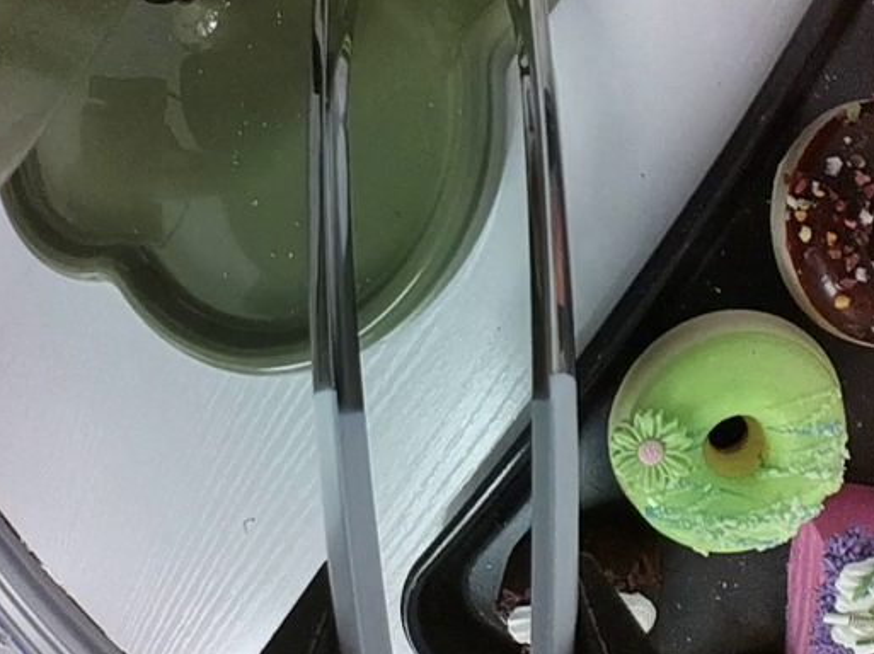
The off-center distance of the chocolate donut at pixel x=840, y=217 from the gripper centerline is 9.3cm to the right.
To line the gripper up with the green donut at pixel x=723, y=372, it should move 6.5cm to the right and 1.0cm up.
Along the gripper's pointing direction, the green donut at pixel x=723, y=372 lies ahead of the fingertips by 4.9cm.
From the fingertips, the distance to the black tray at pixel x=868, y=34 comes to 18.6cm.
Looking down the gripper's axis, the fingertips are behind the chocolate donut at pixel x=840, y=217 by 5.5cm.
